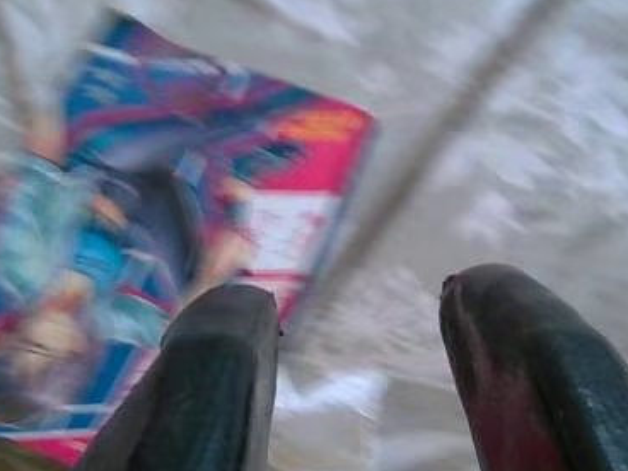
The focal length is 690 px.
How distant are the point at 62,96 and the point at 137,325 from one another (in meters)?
0.126

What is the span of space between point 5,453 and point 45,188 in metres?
0.119

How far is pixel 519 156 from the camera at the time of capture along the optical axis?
13.57 inches

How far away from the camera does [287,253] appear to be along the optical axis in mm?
318

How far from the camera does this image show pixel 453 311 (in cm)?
9.8

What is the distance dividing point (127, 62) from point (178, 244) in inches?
4.19

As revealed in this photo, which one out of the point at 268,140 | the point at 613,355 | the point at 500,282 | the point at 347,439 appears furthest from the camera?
the point at 268,140

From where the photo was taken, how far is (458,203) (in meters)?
0.334

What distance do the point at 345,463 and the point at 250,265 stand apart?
97 mm

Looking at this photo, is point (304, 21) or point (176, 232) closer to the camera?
point (176, 232)

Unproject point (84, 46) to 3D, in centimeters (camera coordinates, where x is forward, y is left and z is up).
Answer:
(38.3, 12.3, 10.1)

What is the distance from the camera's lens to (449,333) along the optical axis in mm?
100

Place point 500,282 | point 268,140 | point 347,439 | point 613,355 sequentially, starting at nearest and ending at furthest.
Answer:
point 613,355, point 500,282, point 347,439, point 268,140

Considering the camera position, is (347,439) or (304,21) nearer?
(347,439)

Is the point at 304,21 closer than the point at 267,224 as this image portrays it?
No

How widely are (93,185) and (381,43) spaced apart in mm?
169

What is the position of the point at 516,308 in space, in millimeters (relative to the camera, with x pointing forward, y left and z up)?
(80, -24, -9)

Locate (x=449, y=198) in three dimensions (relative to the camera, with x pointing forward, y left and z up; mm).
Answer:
(335, -67, 18)

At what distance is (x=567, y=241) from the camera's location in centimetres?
32.3

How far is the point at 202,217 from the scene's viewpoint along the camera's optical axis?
0.325 m

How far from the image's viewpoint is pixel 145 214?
0.325 m

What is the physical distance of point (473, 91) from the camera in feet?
1.190

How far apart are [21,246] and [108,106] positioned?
8.1 centimetres
